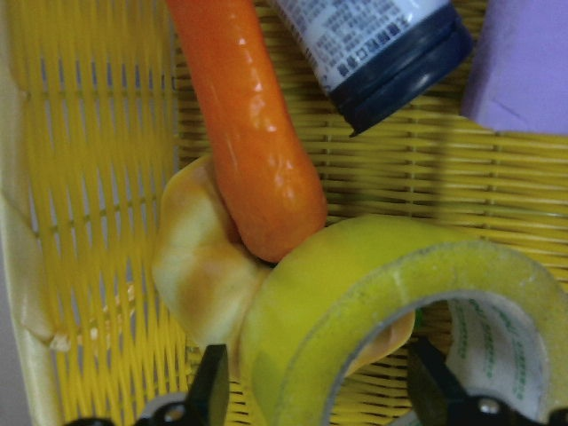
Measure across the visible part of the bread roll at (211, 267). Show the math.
True size ≈ 4.1 cm
Endpoints: (160, 296), (245, 249)
Size in pixels = sqrt((245 - 160)^2 + (296 - 249)^2) = 97 px
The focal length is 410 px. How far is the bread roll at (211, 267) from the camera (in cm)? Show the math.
Depth = focal length * true size / size in pixels = 410 * 4.1 / 97 = 17.3 cm
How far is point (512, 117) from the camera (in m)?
0.112
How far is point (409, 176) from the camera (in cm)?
17.2
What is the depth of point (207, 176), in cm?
16.6
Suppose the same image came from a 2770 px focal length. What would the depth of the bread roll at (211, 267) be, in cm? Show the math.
Depth = focal length * true size / size in pixels = 2770 * 4.1 / 97 = 117.1 cm
